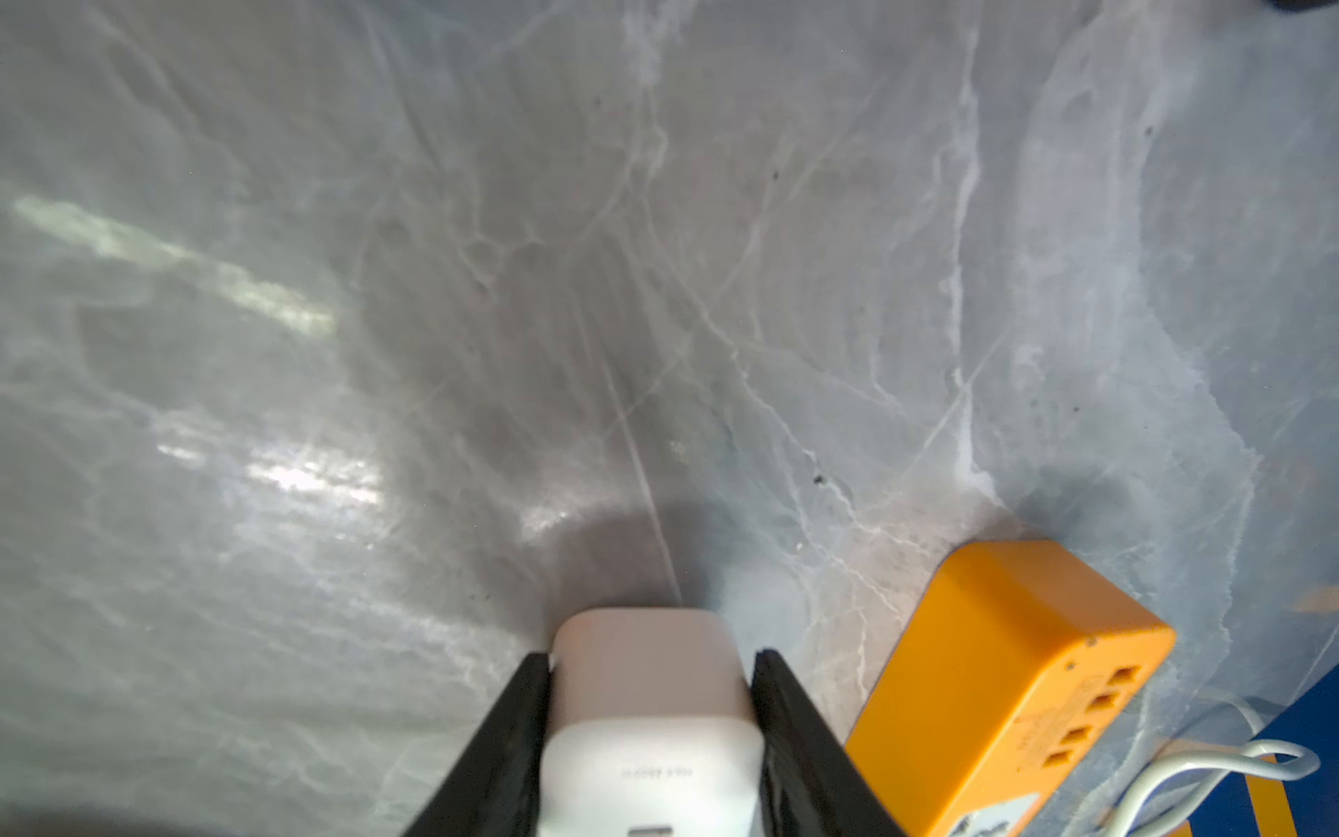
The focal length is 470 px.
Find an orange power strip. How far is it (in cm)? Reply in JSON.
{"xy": [1025, 652], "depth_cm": 10.9}
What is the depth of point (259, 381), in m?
0.066
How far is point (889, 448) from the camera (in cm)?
10.6
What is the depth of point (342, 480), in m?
0.075
